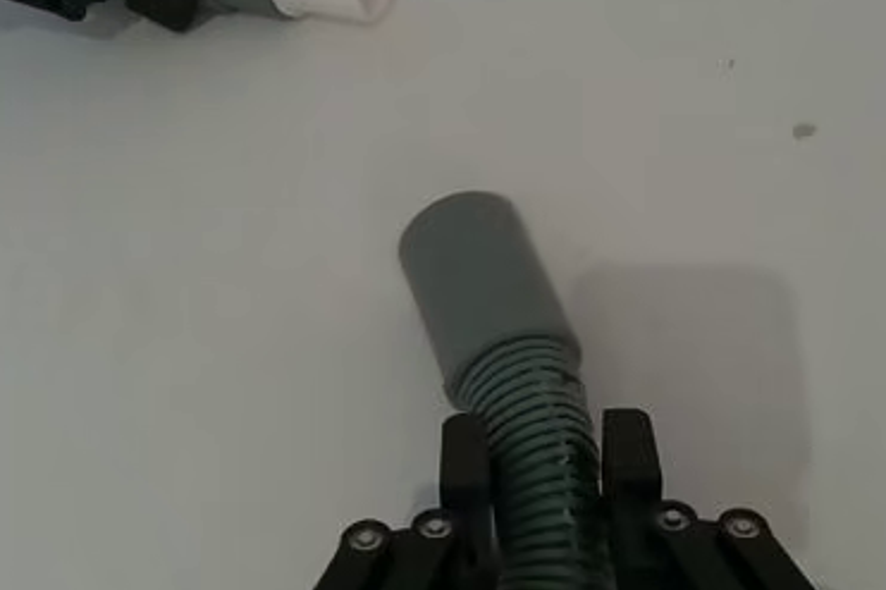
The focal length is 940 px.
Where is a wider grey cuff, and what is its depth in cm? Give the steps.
Position in the image: (481, 280)
Edges: (421, 316), (542, 265)
Apparent span = √((542 − 421)² + (316 − 265)²) = 131 px
True span ≈ 2.7 cm
Distance = focal length × true span ÷ apparent span = 940 × 2.7 ÷ 131 = 19.4 cm
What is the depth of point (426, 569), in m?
0.146
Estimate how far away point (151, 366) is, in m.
0.227
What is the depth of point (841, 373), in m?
0.190
